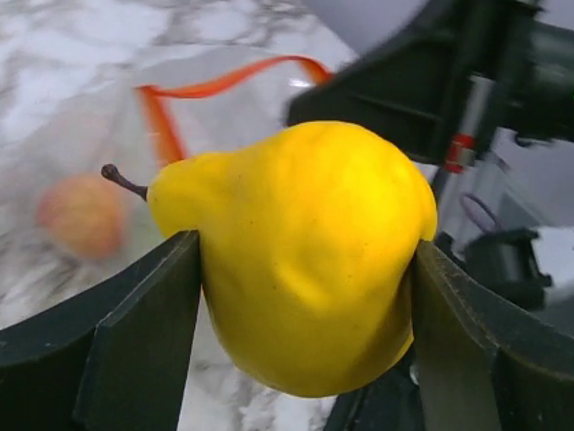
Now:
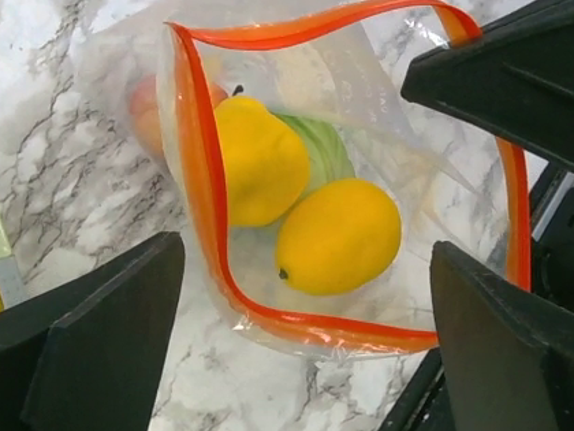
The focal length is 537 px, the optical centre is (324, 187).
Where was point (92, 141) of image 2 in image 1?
[8, 223]
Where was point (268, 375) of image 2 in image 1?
[197, 426]
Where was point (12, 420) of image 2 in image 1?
on the gripper
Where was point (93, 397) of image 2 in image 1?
on the gripper
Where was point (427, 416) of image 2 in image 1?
out of view
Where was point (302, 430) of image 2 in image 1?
out of view
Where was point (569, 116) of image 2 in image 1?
[404, 120]
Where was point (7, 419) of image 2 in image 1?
on the gripper
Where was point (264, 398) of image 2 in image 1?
out of view
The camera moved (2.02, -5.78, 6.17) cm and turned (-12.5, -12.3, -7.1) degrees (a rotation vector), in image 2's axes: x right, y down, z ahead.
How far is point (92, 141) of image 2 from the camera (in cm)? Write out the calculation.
In image 1: (8, 223)
Lens distortion: small
Corrected for the turn = (8, 223) rotated by (12.5, 12.3, 7.1) degrees = (149, 77)
Disparity in y = 77 - 141 = -64 px
Pixels from centre = 77 - 187 = -110 px
Depth = (focal length × move down - pixels from centre × move ahead) / disparity = (537 × (-5.78) - (-110) × 6.17) / (-64) = (-3103.86 - (-678.7)) / (-64) = -2425.16 / (-64) = 37.9 cm
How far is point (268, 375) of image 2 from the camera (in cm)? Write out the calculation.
In image 1: (197, 426)
Lens distortion: small
Corrected for the turn = (197, 426) rotated by (12.5, 12.3, 7.1) degrees = (300, 282)
Disparity in y = 282 - 375 = -93 px
Pixels from centre = 282 - 187 = 95 px
Depth = (focal length × move down - pixels from centre × move ahead) / disparity = (537 × (-5.78) - 95 × 6.17) / (-93) = (-3103.86 - 586.15) / (-93) = -3690.01 / (-93) = 39.7 cm
